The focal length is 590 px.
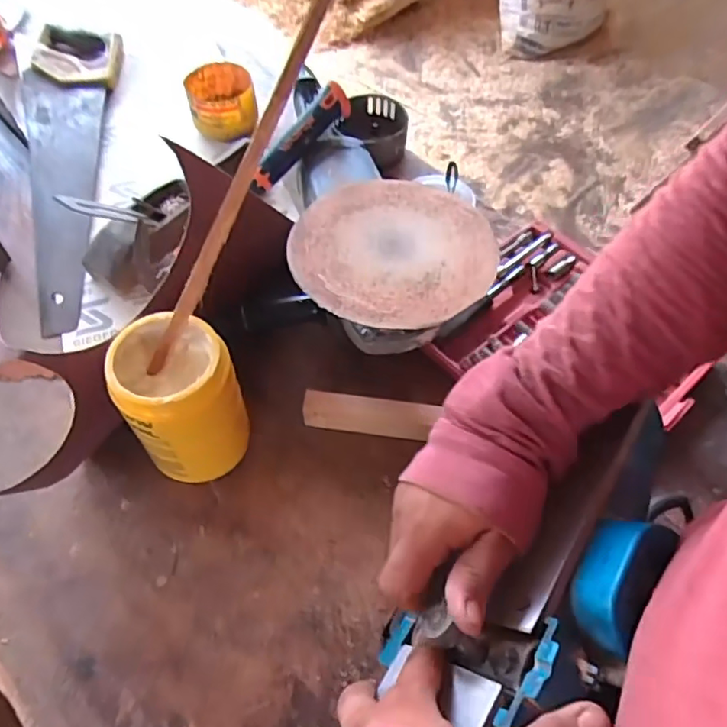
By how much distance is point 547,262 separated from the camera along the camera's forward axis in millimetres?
679

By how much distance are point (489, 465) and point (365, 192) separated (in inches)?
11.33

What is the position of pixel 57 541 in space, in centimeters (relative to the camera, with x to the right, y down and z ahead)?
(-26.5, 15.4, 51.2)

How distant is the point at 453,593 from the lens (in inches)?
13.87

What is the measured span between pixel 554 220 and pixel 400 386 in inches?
57.87

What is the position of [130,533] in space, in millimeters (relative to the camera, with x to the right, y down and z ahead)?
(-205, 150, 520)

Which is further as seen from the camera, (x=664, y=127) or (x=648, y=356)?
(x=664, y=127)

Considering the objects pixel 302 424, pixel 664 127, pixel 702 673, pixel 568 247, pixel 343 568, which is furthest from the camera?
pixel 664 127

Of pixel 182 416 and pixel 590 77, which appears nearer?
pixel 182 416

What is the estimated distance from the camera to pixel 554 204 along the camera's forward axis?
1896mm

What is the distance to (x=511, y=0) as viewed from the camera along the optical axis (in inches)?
86.47

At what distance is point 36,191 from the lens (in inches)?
29.63

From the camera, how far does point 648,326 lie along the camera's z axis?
0.36m

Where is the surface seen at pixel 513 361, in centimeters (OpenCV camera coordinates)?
(10.3, -0.1, 40.5)

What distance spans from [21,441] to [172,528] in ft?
0.59

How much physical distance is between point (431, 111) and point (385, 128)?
1465mm

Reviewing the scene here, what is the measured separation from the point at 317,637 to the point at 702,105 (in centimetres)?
244.2

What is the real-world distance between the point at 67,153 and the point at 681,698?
0.85 meters

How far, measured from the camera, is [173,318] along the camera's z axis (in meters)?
0.47

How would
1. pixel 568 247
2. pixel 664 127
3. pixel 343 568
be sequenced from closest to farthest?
pixel 343 568
pixel 568 247
pixel 664 127

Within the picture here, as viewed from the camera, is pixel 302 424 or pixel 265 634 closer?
pixel 265 634

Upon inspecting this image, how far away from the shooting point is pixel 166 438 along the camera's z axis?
465 millimetres

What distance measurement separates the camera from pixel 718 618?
255 mm
